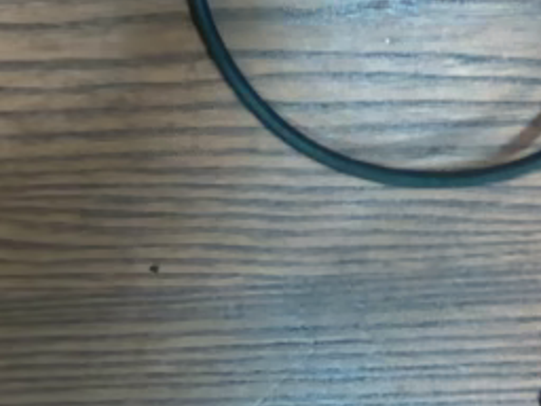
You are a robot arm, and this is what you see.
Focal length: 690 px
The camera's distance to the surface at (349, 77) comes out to six inches.
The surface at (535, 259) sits seven inches from the camera.
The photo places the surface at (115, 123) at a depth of seven inches.
